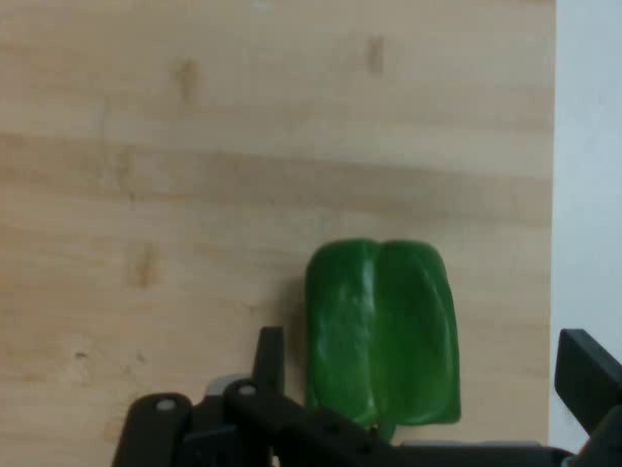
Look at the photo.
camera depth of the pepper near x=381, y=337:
24.5 centimetres
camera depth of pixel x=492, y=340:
28.7 centimetres
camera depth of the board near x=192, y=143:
29.8 centimetres
